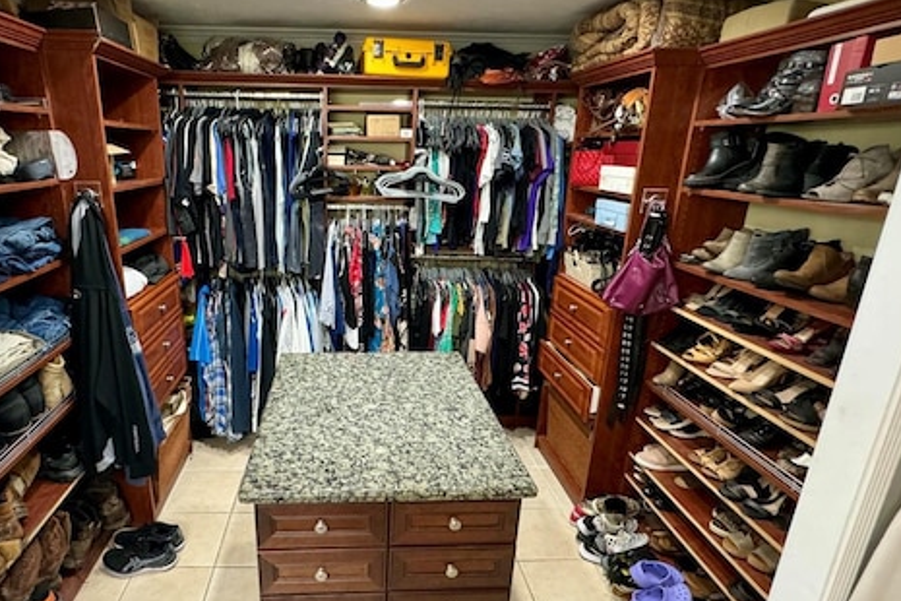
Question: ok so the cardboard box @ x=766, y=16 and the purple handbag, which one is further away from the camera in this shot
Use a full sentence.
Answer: Between the cardboard box @ x=766, y=16 and the purple handbag, the one lying at greater depth is the purple handbag.

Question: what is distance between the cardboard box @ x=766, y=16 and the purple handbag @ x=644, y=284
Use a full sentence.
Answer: The segment joining the cardboard box @ x=766, y=16 and the purple handbag @ x=644, y=284 has a length of 0.99 m.

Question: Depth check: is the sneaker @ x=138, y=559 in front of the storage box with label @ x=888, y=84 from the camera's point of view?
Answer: No.

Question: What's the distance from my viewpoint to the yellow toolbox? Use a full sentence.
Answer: Seen from the camera, the yellow toolbox lies at a depth of 3.07 m.

